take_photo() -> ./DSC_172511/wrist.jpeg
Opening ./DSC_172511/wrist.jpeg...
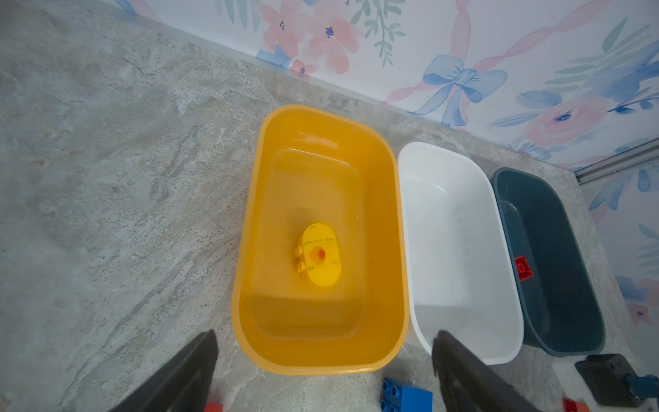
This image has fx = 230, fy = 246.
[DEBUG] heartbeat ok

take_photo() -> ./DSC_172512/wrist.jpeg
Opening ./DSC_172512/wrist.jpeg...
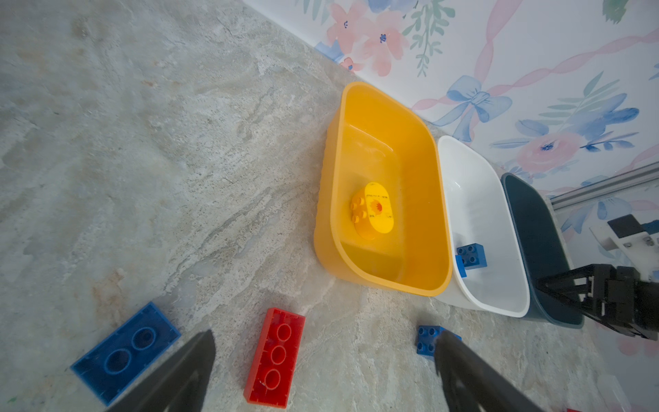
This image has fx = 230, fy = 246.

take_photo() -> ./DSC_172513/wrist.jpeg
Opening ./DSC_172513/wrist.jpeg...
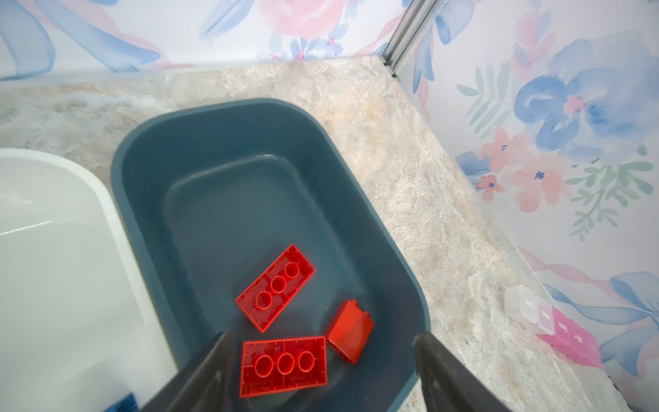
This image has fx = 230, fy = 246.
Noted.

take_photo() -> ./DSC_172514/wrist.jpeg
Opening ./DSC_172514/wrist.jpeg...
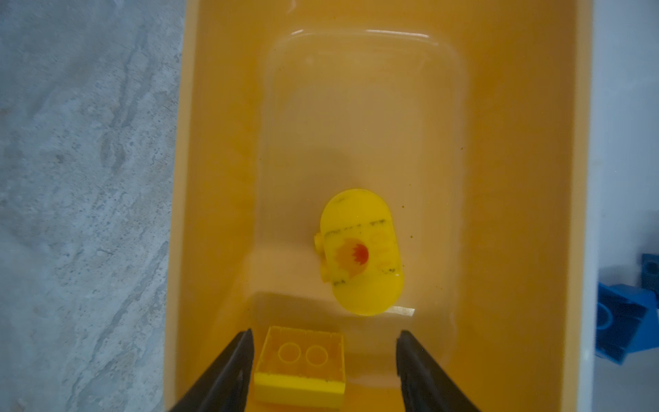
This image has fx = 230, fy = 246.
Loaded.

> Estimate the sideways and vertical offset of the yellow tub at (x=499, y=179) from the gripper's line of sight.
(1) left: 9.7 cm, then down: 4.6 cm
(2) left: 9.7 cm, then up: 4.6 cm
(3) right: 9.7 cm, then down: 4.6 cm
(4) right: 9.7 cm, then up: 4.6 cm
4
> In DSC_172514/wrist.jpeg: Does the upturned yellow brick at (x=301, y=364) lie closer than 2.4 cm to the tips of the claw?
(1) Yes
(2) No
2
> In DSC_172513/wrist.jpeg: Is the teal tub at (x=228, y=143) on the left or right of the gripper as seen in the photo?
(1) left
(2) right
1
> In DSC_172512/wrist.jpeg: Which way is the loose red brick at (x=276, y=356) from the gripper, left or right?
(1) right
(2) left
2
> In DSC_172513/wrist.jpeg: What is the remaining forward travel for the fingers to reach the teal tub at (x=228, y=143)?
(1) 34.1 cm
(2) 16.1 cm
2
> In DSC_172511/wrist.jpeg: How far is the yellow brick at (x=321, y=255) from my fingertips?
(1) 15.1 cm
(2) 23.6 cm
1
